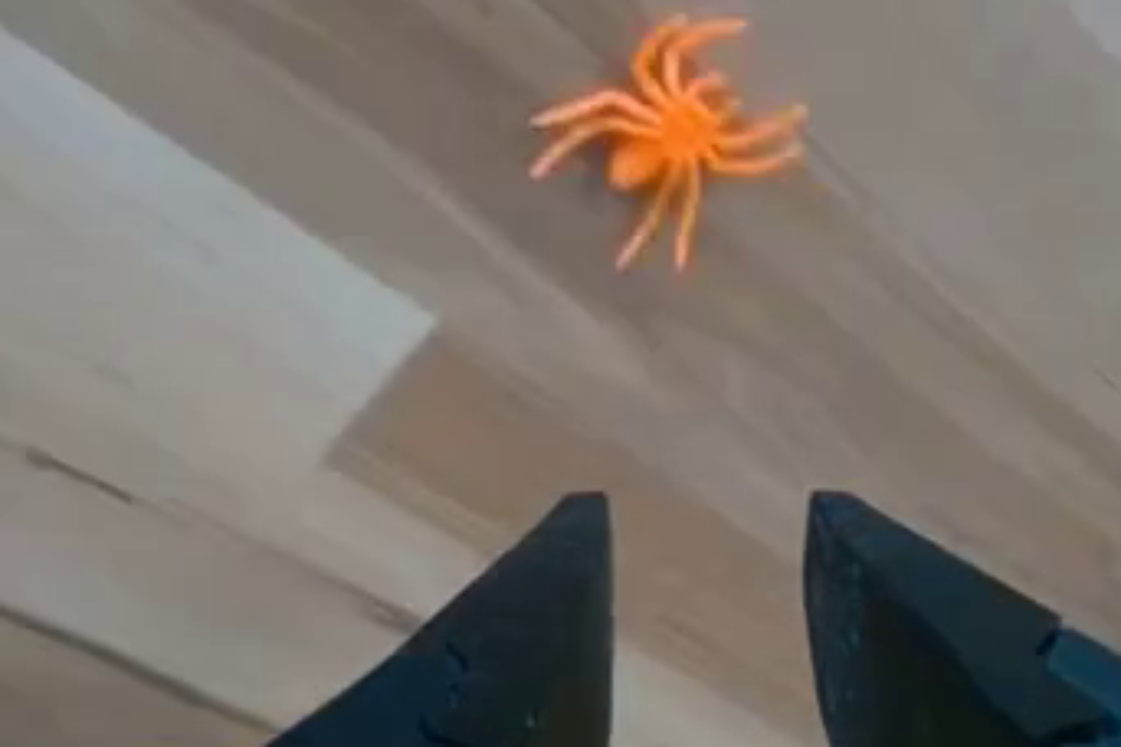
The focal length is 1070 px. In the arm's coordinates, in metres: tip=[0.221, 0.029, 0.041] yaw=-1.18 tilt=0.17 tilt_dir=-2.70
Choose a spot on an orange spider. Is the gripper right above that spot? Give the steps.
Orange spider: at (673, 126)
Where the gripper would land: (693, 295)
Gap right in the picture: about -0.005 m
Gap up in the picture: about 0.026 m
Picture right, in the arm's axes = (cos(yaw), sin(yaw)) = (cos(-1.18), sin(-1.18)) = (0.381, -0.925)
Picture up, in the arm's axes = (-sin(yaw), cos(yaw)) = (0.925, 0.381)
Move = gap right * picture right + gap up * picture up = -0.005 * (0.381, -0.925) + 0.026 * (0.925, 0.381) = (0.022, 0.015) m
New position = tip + move = (0.221, 0.029) + (0.022, 0.015) = (0.243, 0.044) m
Length of the move = sqrt(0.022^2 + 0.015^2) = 0.027 m
Lined up (within 0.02 m)? 0.027 >= 0.02, so no
